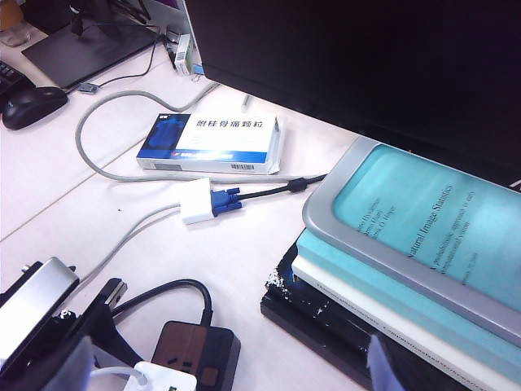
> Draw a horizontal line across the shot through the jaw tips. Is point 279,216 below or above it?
Above
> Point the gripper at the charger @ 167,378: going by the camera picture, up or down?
down
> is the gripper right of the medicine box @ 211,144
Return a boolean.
True
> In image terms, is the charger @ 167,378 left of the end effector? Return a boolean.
True
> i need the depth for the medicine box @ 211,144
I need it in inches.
20.7
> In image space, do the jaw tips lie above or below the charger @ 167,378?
Above
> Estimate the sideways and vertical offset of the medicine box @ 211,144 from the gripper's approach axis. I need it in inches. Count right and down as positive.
[-3.0, 5.2]
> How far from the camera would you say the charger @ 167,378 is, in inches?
10.0
